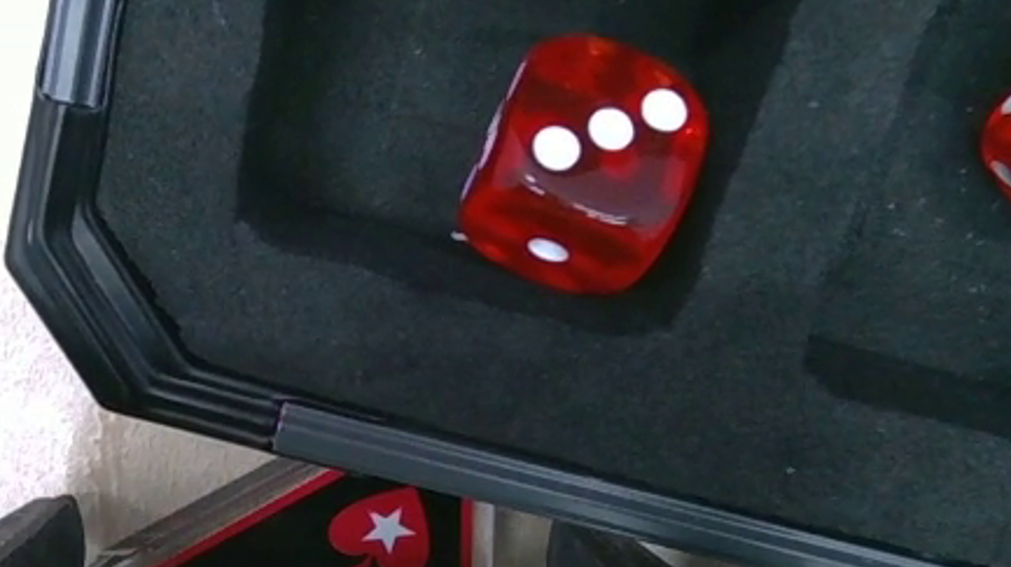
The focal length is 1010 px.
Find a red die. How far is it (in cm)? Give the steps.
Pixel: (580, 185)
Edges: (539, 283), (638, 51)
Apparent size = √((638 - 539)² + (283 - 51)²) = 252 px
Real size ≈ 2.3 cm
Depth = focal length · real size / apparent size = 1010 · 2.3 / 252 = 9.2 cm
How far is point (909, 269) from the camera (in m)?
0.107
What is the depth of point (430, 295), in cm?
8.9
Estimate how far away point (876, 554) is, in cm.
9.4
